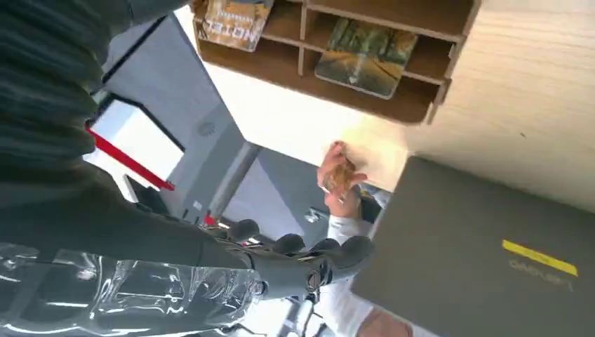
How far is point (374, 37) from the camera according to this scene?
0.621 ft

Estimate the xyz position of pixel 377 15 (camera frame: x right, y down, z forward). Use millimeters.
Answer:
(46, -90, 174)

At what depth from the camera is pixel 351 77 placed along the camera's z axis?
0.19 m

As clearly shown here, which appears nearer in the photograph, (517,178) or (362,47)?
(362,47)

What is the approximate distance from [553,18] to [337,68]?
0.18 m

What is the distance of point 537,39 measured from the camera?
245mm

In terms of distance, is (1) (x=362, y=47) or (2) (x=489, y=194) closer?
(1) (x=362, y=47)

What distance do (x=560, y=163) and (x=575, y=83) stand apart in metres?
0.14

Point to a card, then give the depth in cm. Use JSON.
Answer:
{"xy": [364, 56], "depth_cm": 18.9}

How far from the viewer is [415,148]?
1.545 ft

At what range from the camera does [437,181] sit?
0.45 meters

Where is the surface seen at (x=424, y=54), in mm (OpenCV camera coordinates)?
(80, -74, 191)

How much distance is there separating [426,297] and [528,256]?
0.15 meters

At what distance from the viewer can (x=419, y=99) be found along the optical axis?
20.6 cm

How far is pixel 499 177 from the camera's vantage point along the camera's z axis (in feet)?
1.43

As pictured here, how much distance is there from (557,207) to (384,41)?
410mm

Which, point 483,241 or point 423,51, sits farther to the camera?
point 483,241

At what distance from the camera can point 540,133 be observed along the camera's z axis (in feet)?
1.09
